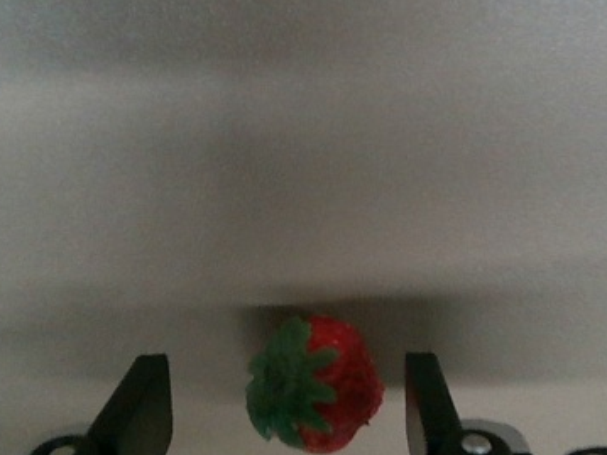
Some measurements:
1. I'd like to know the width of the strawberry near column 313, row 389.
29 millimetres
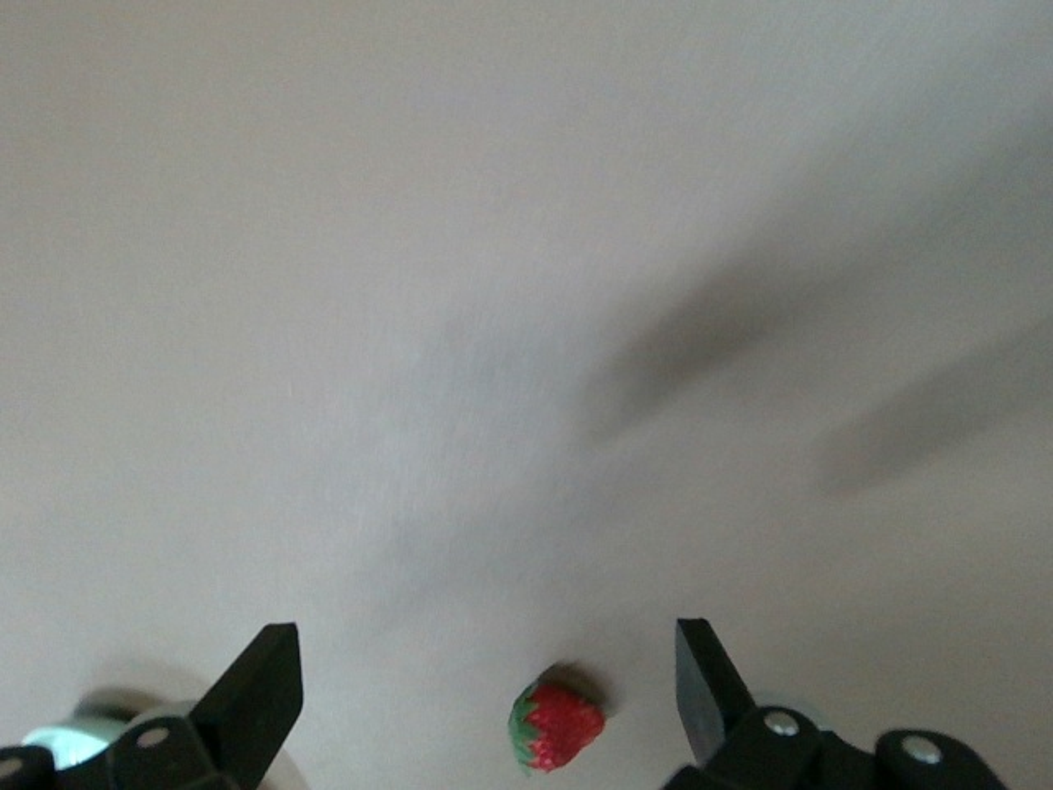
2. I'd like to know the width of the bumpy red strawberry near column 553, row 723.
33 millimetres
